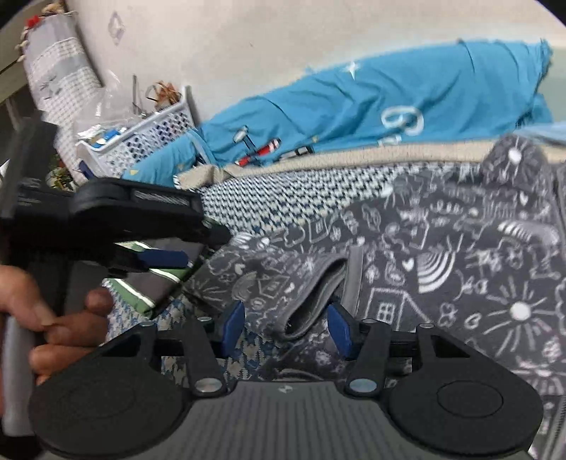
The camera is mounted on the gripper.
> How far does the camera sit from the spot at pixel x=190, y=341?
Approximately 3.1 inches.
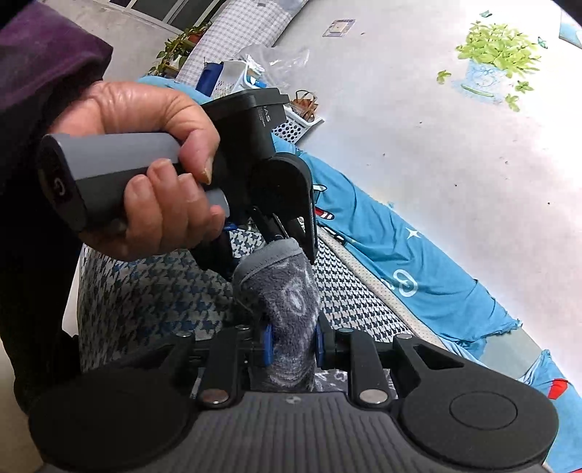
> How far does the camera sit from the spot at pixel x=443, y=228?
Approximately 25.8 inches.
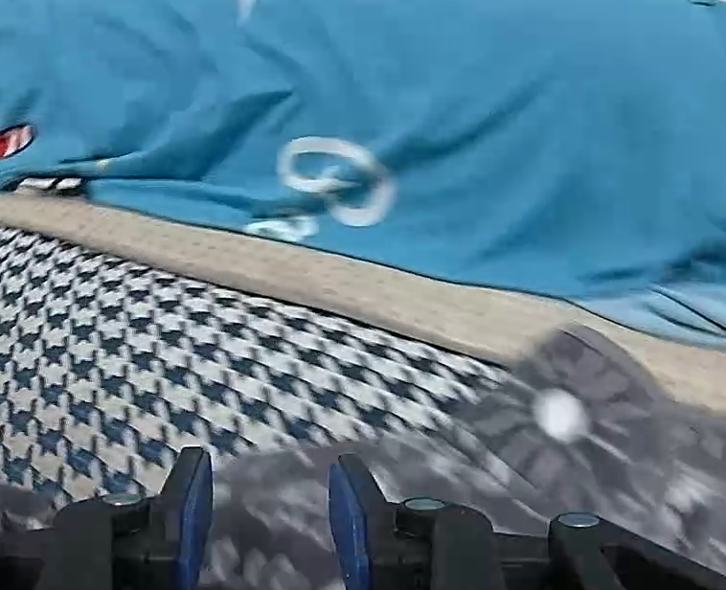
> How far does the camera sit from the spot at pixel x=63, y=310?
Approximately 15.6 inches.
